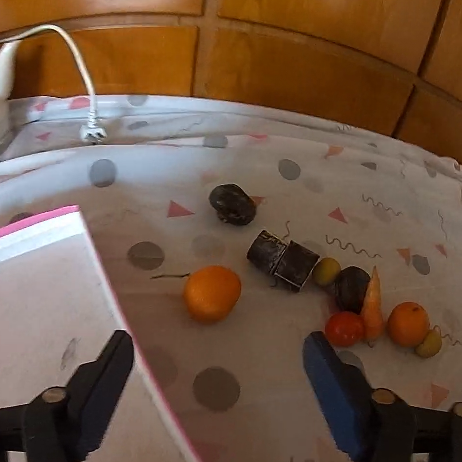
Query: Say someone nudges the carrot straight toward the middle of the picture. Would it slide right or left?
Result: left
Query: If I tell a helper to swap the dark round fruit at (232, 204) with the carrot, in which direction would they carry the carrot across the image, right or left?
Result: left
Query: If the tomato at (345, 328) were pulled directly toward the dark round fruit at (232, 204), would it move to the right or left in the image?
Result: left
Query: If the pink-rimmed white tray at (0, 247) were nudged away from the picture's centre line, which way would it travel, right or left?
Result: left
